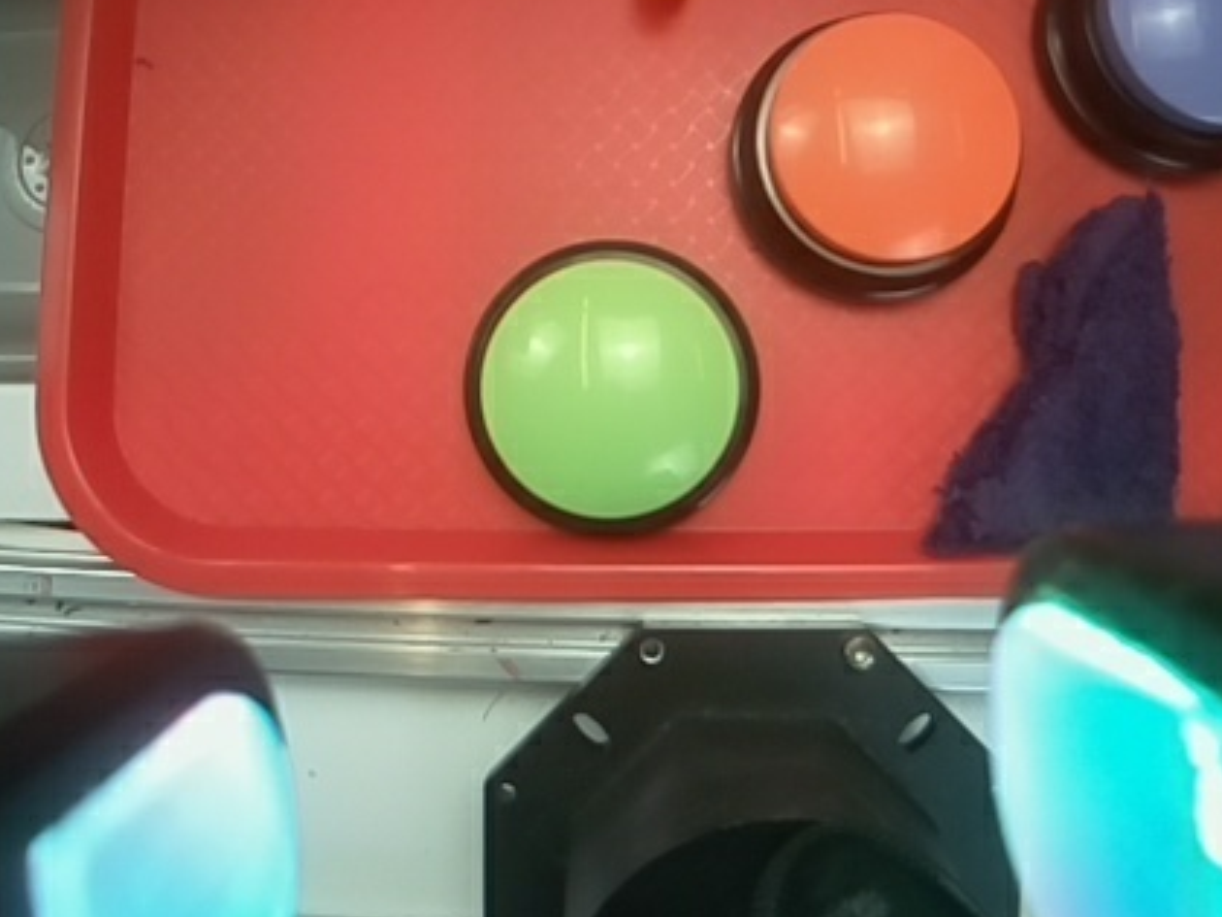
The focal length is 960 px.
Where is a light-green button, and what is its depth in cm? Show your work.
Location: (609, 385)
Endpoints: (466, 390), (755, 390)
Apparent size = 755 - 466 = 289 px
Real size ≈ 7.9 cm
Depth = focal length × real size / apparent size = 960 × 7.9 / 289 = 26.2 cm
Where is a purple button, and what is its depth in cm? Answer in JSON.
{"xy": [1197, 24], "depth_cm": 27.0}
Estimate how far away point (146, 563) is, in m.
0.276
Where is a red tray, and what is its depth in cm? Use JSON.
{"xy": [295, 211], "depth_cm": 29.4}
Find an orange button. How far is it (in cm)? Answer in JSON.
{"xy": [888, 144], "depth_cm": 26.4}
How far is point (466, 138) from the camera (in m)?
0.297
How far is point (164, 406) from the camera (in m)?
0.289
